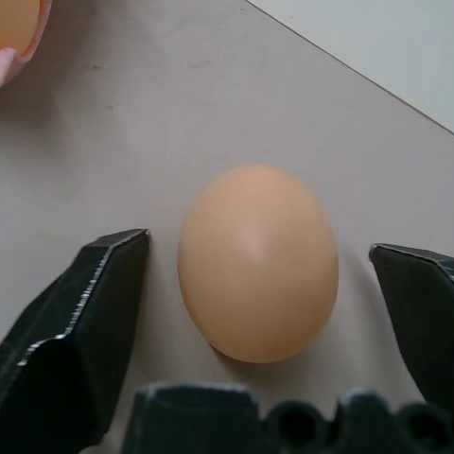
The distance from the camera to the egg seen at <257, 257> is 7.9cm.
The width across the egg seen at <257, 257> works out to 3.8cm.
